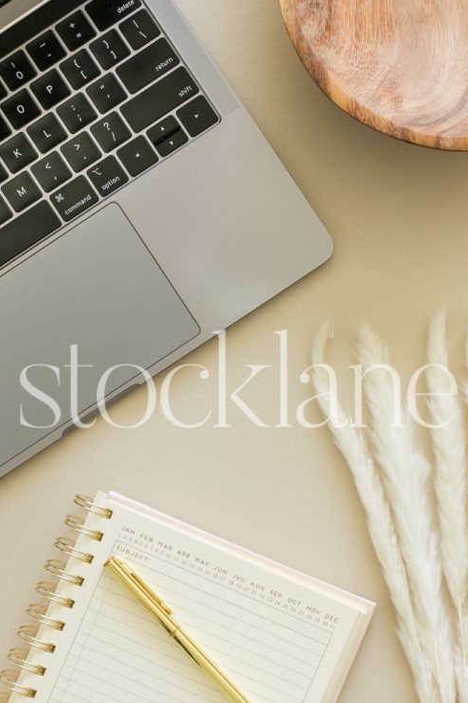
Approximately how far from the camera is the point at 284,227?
62cm

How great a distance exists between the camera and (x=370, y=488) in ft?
2.04

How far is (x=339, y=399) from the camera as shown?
2.10ft

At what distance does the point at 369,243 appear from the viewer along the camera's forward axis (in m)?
0.65

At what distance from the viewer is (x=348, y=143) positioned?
2.14 ft

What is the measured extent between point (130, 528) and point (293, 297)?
0.73ft

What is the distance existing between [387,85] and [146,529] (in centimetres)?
38

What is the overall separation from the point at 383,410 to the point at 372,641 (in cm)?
18

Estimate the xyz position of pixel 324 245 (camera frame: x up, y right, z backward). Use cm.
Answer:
(8, 7, -63)

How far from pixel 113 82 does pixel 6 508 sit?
339 mm

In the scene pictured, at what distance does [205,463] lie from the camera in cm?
64

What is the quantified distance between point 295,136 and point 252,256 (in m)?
0.11

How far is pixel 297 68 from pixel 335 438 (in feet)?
0.98

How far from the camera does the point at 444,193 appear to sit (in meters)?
0.65

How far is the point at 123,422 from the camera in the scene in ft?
2.11

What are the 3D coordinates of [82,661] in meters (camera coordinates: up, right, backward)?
(-0.24, -0.12, -0.61)

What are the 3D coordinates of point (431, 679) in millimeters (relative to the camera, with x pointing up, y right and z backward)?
(-247, 148, -602)

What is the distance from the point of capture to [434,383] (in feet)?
2.07
